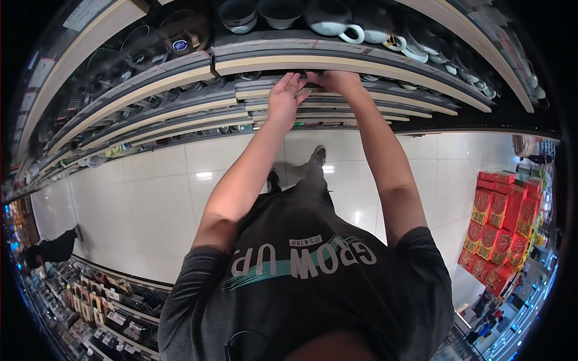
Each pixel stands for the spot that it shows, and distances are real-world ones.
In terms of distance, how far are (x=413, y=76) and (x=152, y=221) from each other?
81.97 inches

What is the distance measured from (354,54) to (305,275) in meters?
0.395

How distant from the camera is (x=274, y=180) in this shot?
1349 mm

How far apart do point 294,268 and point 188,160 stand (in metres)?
1.382

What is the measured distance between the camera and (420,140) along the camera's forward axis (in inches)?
55.12

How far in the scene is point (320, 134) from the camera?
1.300 meters

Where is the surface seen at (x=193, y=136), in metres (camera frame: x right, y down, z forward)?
(-0.649, -0.364, 1.167)

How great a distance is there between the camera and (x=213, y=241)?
27.3 cm

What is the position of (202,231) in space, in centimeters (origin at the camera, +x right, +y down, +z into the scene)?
(-14.6, 7.8, 30.0)

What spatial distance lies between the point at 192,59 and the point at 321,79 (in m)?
0.270

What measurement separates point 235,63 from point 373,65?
0.827 ft

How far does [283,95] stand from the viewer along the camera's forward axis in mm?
346

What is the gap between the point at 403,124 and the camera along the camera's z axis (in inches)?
39.23

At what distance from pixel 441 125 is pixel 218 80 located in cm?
117.1

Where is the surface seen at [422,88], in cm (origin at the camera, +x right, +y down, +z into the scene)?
(47.0, -33.9, 43.3)

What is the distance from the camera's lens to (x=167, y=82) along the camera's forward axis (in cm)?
25.8

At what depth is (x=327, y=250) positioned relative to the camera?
0.267 meters

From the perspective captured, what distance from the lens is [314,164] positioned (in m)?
1.291
